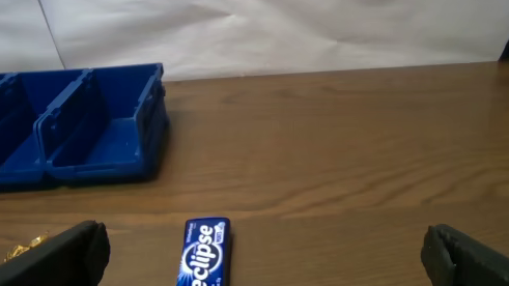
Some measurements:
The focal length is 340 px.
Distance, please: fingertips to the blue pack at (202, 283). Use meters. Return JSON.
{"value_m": 0.179}
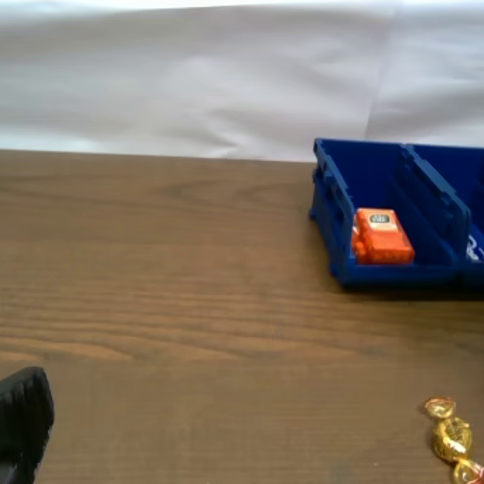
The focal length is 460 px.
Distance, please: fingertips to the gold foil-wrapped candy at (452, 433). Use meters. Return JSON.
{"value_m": 0.232}
